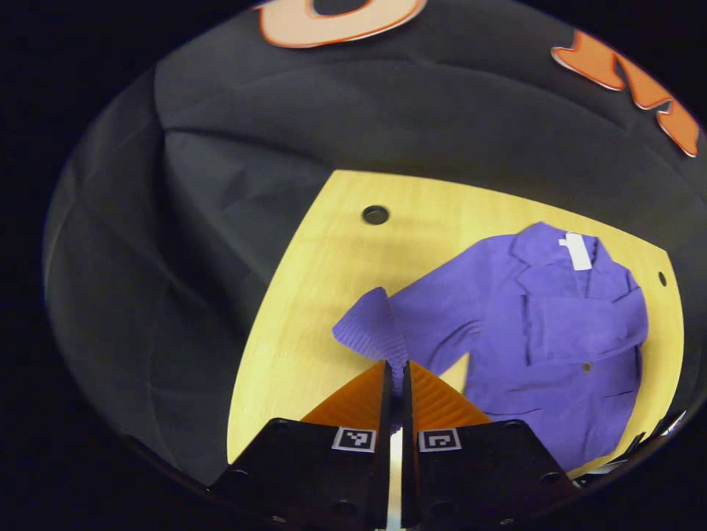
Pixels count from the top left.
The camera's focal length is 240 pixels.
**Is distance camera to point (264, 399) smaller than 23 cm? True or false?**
false

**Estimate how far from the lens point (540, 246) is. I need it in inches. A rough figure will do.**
Looks like 15 in.

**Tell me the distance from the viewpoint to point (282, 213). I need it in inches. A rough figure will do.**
Looks like 27 in.

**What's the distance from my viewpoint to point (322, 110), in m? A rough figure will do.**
Depth: 0.39 m.

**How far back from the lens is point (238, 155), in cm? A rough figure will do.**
Around 54 cm.

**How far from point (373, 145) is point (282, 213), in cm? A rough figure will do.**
37 cm or so.

